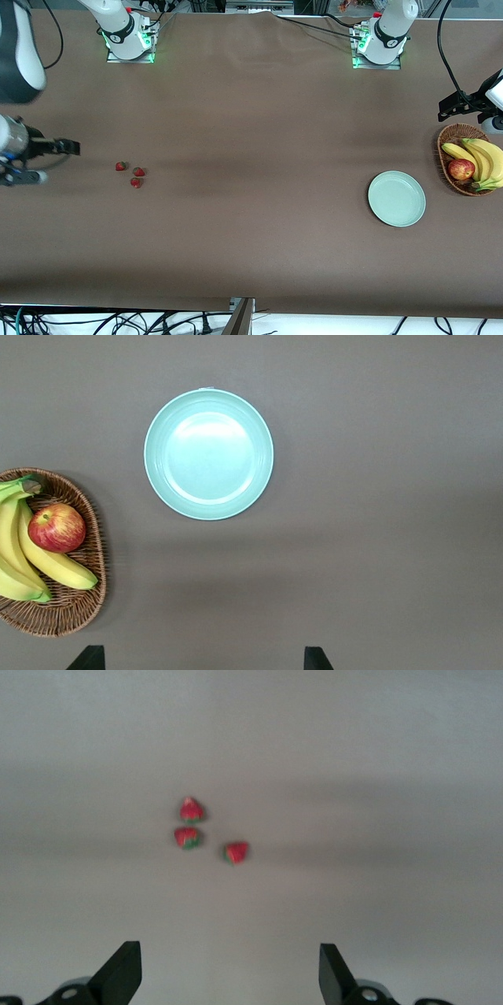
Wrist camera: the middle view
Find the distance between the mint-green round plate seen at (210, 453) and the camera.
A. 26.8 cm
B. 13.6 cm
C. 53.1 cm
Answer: C.
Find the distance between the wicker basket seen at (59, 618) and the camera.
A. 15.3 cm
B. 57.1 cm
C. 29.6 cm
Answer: B.
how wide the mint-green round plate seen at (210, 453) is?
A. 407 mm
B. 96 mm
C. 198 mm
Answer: C.
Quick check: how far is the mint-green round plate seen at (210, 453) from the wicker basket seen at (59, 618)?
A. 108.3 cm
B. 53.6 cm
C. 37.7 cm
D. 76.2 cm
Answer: C.
